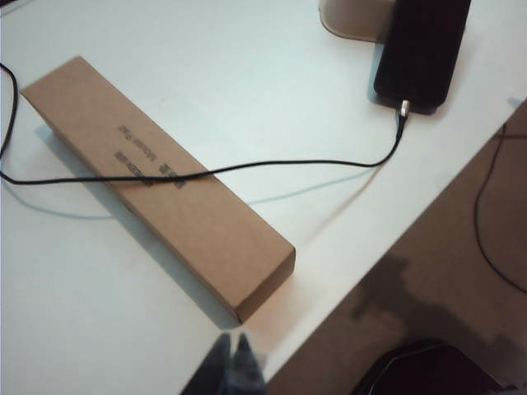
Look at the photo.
If we only count the gripper's forward direction, how far is the phone from the fingertips? Roughly is fine.
39 cm
How far ahead, along the approach direction, is the cardboard box at (231, 248) from the gripper fingers? Roughly is fine.
16 cm
How far do I need to slide sideways to line up with the cardboard box at (231, 248)? Roughly is fine.
left: 2 cm
Quick one: in the hand's frame, is the phone up or down from the tool line, and how far? Roughly is fine.
up: 3 cm
